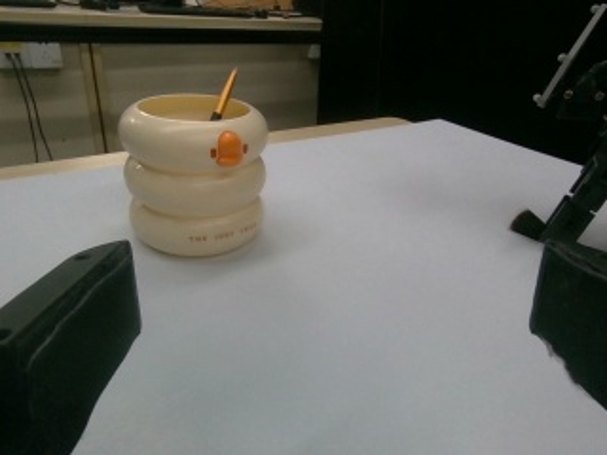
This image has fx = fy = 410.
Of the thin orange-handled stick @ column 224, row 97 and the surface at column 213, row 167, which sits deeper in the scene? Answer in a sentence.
Of the thin orange-handled stick @ column 224, row 97 and the surface at column 213, row 167, the camera is farther from the thin orange-handled stick @ column 224, row 97.
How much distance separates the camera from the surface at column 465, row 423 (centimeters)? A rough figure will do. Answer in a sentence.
Seen from the camera, the surface at column 465, row 423 lies at a depth of 20 cm.
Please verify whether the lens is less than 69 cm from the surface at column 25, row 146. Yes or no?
No
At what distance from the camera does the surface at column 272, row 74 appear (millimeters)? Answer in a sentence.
The surface at column 272, row 74 is at a depth of 1786 mm.
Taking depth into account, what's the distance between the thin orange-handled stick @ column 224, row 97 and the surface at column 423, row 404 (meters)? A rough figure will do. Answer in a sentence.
The 3D distance between the thin orange-handled stick @ column 224, row 97 and the surface at column 423, row 404 comes to 0.25 m.
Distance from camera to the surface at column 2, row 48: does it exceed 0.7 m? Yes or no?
Yes
